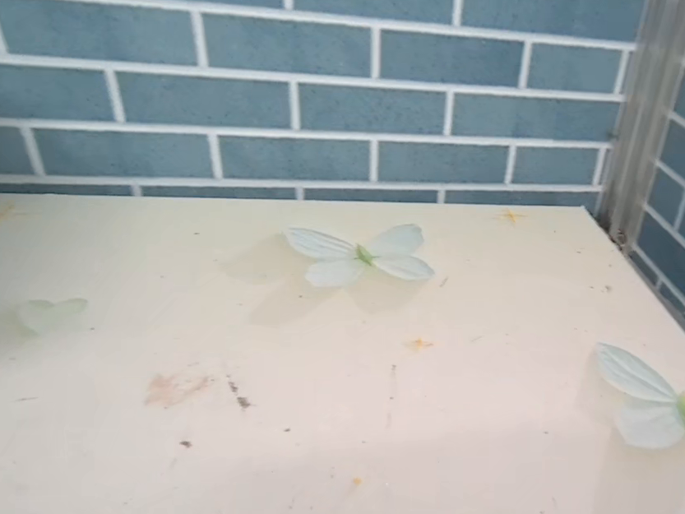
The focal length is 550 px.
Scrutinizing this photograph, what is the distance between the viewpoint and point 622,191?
1.569 ft

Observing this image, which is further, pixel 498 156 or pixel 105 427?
pixel 498 156

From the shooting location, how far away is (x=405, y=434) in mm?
270

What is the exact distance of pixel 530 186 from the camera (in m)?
0.497

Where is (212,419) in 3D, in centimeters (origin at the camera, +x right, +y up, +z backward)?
(-5.9, -7.5, -28.4)

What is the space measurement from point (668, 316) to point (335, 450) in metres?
0.256

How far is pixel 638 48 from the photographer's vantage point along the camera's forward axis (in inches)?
17.42

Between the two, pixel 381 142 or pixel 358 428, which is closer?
pixel 358 428

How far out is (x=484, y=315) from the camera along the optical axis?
1.159 feet

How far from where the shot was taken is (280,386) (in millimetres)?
302

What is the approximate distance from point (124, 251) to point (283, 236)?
0.338ft

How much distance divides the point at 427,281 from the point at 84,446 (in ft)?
0.707

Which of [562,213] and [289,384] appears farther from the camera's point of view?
[562,213]

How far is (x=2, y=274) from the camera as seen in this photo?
15.36 inches

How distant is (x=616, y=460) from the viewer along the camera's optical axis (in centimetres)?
24.9

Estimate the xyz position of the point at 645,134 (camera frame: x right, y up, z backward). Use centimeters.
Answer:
(27.0, 10.2, -45.4)

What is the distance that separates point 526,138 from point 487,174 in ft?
0.151

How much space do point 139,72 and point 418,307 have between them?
267 mm

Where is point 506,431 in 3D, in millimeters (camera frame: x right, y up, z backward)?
(85, -84, -269)

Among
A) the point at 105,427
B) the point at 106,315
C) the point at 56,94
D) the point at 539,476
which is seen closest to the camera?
the point at 539,476

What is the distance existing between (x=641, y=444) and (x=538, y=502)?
7.2 centimetres

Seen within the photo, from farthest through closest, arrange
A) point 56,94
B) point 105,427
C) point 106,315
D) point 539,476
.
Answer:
point 56,94 > point 106,315 > point 105,427 > point 539,476

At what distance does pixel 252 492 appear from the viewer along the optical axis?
24.7 cm
